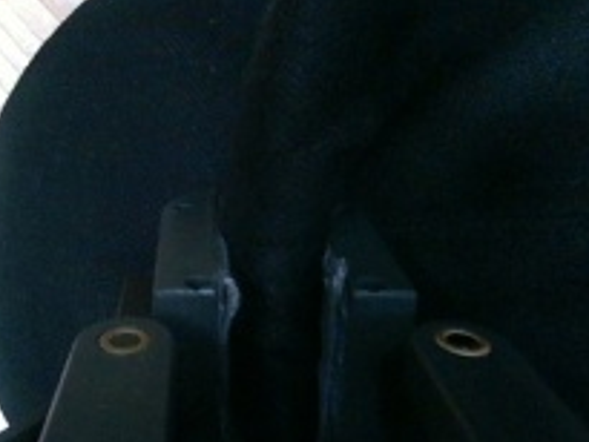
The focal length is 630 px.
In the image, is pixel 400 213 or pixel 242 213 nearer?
pixel 242 213

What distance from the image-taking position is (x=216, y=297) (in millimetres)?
81

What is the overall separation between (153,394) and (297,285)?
0.035 meters

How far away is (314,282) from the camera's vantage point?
0.096 meters

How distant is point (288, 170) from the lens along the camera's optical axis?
0.096m

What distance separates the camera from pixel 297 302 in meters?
0.095

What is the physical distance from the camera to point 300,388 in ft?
0.310

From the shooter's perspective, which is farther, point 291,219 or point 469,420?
point 291,219

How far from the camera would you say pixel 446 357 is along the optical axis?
0.075 m

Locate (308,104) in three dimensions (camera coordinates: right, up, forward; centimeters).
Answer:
(0.2, 1.8, 9.6)

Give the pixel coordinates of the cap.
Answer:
(564,90)

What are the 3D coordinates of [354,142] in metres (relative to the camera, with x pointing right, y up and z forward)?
(0.009, 0.013, 0.105)

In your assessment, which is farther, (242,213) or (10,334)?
(10,334)

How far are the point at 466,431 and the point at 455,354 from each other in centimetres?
1.4

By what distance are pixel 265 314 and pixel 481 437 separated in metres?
0.039

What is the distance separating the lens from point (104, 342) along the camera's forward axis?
73 millimetres

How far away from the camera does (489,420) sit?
0.212 feet
